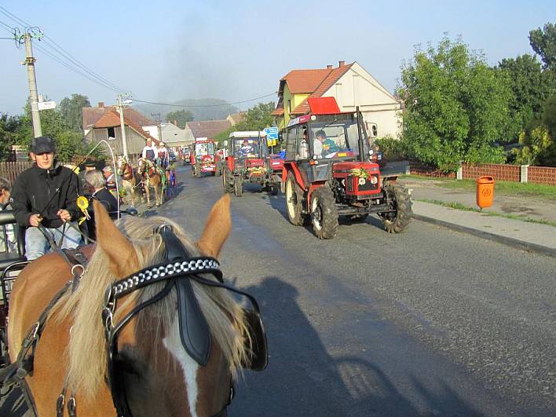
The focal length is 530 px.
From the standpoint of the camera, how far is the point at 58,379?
2358 millimetres

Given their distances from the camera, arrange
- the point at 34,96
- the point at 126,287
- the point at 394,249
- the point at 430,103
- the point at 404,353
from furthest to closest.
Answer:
the point at 430,103 > the point at 34,96 > the point at 394,249 > the point at 404,353 > the point at 126,287

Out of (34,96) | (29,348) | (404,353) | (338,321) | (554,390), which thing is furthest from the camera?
(34,96)

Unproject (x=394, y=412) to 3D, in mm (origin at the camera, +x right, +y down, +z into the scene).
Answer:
(890, 1557, 4061)

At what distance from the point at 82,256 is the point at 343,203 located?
32.3ft

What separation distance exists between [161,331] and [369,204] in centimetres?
1045

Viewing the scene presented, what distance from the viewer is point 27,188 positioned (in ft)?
15.2

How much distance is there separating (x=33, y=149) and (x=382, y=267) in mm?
5874

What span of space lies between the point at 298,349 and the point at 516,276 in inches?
163

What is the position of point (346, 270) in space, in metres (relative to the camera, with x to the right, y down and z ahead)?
(1.12, 1.01, 8.72)

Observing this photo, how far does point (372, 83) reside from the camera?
50.3m

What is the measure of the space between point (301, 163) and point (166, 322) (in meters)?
12.0

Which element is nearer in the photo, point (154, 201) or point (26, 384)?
point (26, 384)

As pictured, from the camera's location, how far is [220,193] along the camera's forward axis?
25.8 metres

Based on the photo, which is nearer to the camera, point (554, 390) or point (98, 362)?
point (98, 362)

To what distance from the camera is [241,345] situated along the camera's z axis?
1945 mm

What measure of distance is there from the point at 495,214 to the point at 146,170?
13.3m

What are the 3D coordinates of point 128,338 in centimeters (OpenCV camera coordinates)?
(-50, 44, 179)

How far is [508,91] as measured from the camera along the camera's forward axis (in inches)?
880

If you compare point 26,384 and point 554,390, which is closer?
point 26,384

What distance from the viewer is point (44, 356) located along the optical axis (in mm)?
2498

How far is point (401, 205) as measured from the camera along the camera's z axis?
11.4 m

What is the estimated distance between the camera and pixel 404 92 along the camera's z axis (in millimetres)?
23767
